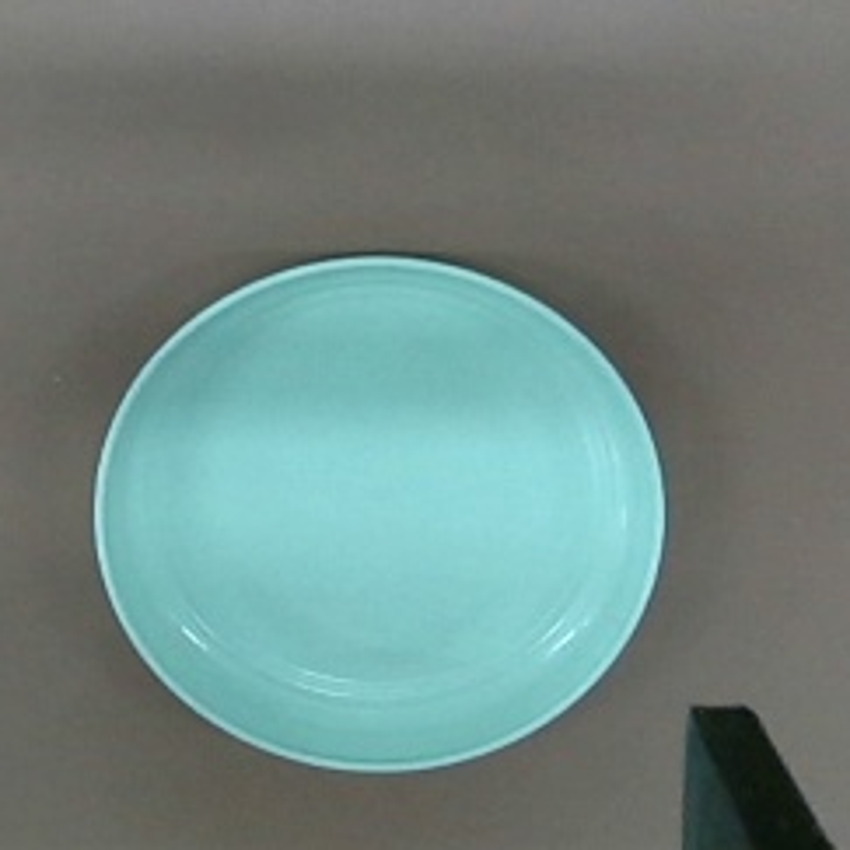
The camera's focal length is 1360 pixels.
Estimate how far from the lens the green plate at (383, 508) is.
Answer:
Roughly 49.4 cm.
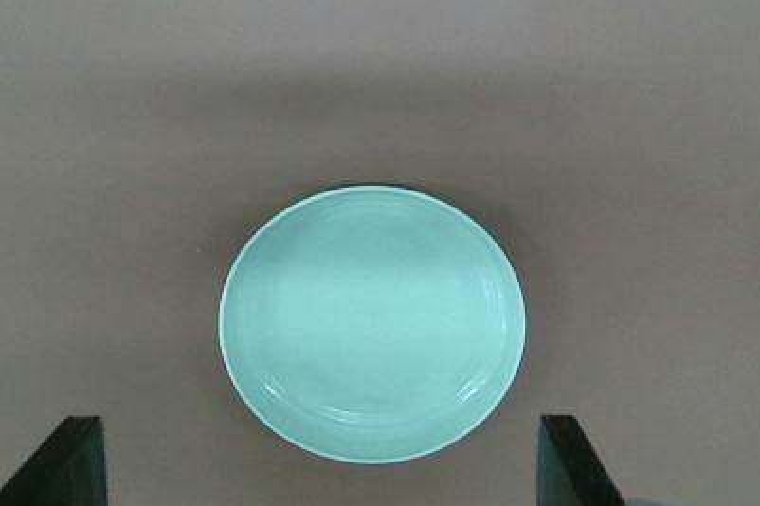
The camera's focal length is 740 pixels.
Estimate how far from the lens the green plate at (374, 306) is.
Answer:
Roughly 49.4 cm.
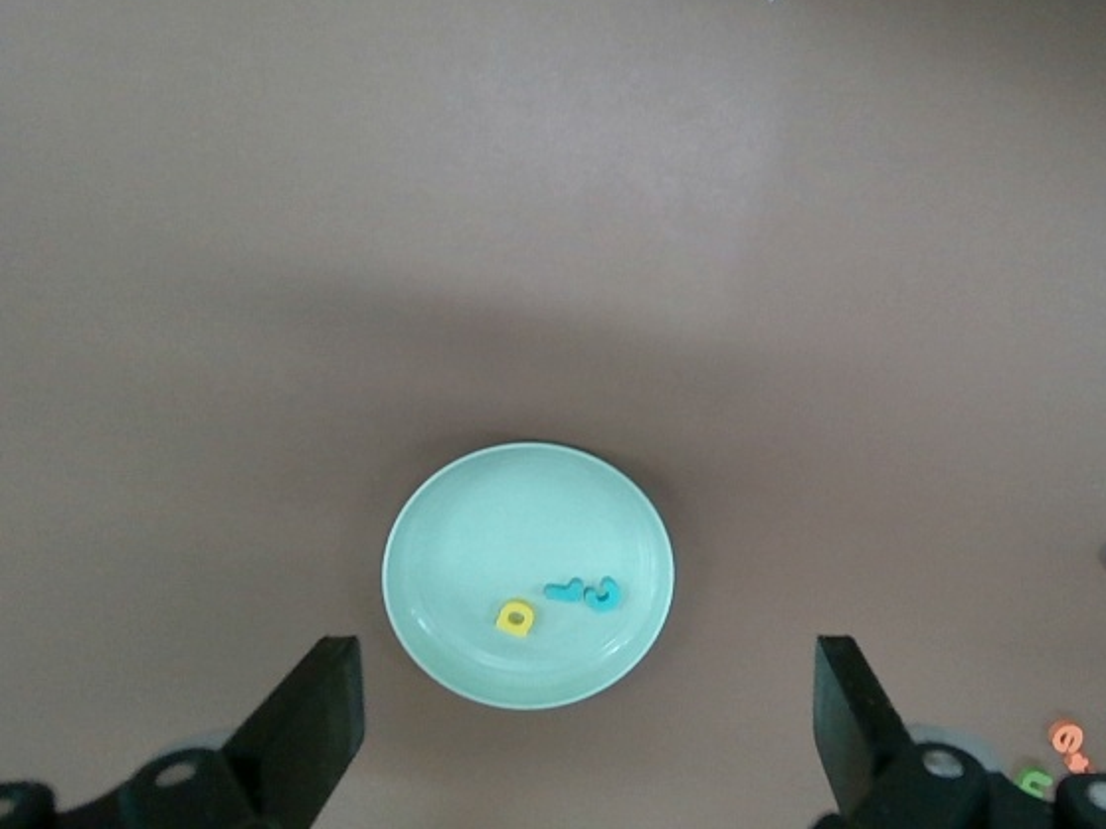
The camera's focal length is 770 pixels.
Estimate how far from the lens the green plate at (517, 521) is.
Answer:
Roughly 54.1 cm.
